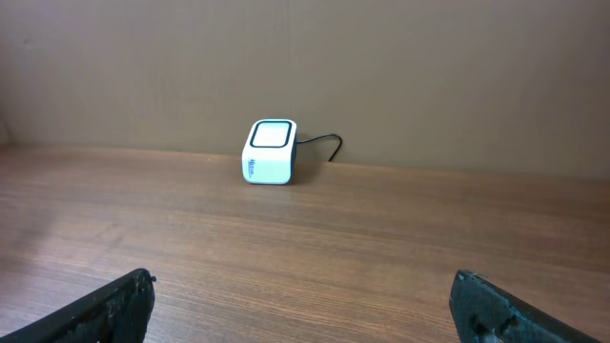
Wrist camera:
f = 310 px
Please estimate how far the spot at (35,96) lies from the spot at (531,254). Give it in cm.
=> 109.3
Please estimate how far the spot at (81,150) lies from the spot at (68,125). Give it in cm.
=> 9.2
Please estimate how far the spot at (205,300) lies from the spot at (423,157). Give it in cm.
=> 47.6
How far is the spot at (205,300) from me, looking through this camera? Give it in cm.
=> 32.3
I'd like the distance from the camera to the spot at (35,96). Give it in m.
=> 0.791
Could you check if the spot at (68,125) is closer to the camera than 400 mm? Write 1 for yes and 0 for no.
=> 0
